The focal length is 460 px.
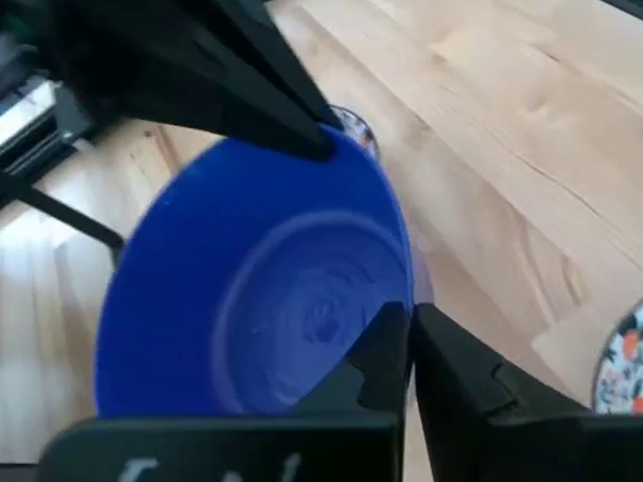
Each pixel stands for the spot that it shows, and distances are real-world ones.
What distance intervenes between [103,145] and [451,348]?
0.500 metres

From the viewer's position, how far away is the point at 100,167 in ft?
1.578

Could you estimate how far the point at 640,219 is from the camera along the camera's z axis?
22.4 centimetres

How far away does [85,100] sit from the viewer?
145 mm

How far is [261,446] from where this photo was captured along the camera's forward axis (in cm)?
3.5

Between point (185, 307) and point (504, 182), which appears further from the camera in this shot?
point (504, 182)

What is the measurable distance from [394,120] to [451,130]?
1.86 inches

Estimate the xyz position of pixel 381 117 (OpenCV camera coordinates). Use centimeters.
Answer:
(4.6, -9.3, 34.3)

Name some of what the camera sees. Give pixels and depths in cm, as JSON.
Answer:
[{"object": "blue bowl", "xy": [253, 307], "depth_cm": 17.3}]

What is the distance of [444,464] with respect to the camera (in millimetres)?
76

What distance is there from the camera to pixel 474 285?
0.250m

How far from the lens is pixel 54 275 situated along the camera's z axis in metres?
0.432

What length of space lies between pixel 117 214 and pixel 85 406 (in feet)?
0.552

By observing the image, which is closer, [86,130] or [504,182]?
[504,182]

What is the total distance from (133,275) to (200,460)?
0.139 meters

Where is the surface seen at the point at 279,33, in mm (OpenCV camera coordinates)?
(-12, -64, 142)

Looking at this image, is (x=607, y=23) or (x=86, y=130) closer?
(x=607, y=23)

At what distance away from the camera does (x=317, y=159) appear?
0.481ft
